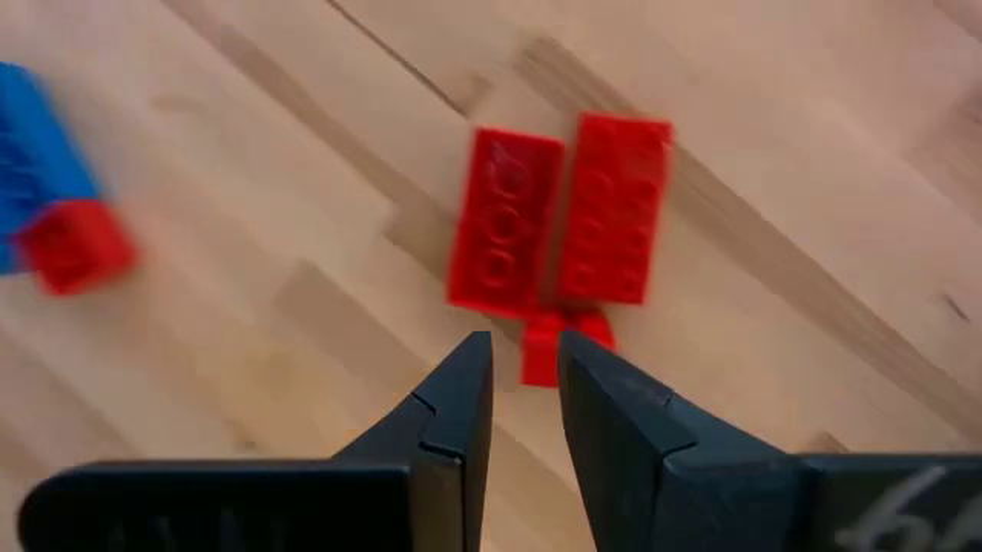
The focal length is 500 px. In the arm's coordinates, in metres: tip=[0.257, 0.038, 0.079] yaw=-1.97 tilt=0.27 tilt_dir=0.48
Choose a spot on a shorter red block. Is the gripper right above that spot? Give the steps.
Shorter red block: at (72, 244)
Spot straight below the gripper: (560, 289)
Error right in the picture ≈ -0.197 m
Error up in the picture ≈ 0.010 m
Picture right, in the arm's axes = (cos(yaw), sin(yaw)) = (cos(-1.97), sin(-1.97)) = (-0.389, -0.921)
Picture up, in the arm's axes = (-sin(yaw), cos(yaw)) = (0.921, -0.389)
Move = error right * picture right + error up * picture up = -0.197 * (-0.389, -0.921) + 0.010 * (0.921, -0.389) = (0.086, 0.178) m
New position = tip + move = (0.257, 0.038) + (0.086, 0.178) = (0.343, 0.216) m
Distance to move = sqrt(0.086^2 + 0.178^2) = 0.198 m
Lined up (within 0.02 m)? 0.198 >= 0.02, so no
